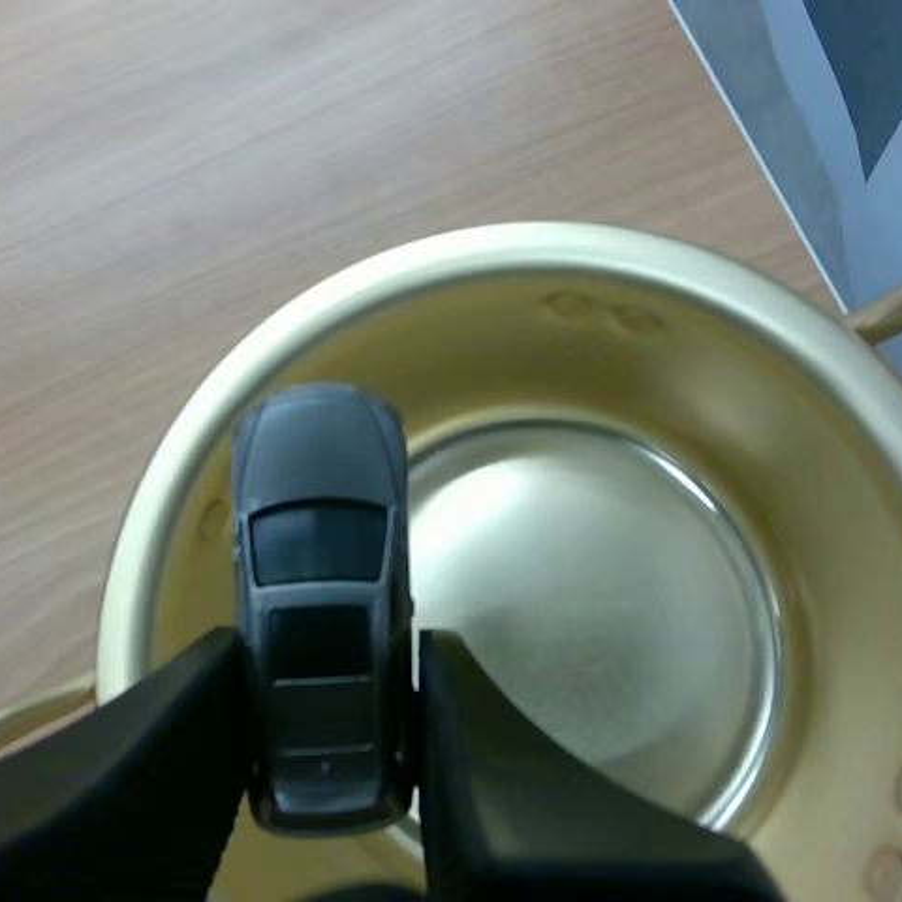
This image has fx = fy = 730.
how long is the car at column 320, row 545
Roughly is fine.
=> 7 cm
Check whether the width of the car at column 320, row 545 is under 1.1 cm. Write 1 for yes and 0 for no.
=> 0
